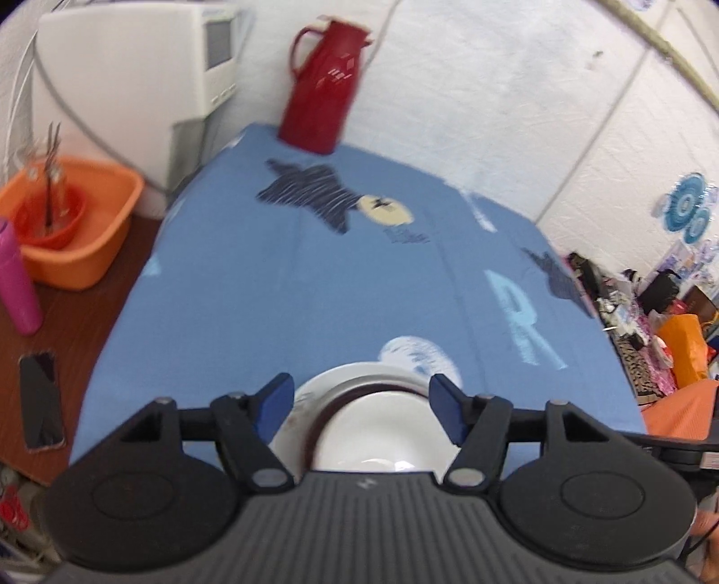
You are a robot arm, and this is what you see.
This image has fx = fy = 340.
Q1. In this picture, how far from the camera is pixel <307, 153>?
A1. I'd estimate 65.0 cm.

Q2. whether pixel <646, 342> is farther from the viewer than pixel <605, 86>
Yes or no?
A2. Yes.

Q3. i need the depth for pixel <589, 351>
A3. Depth: 56.4 cm.

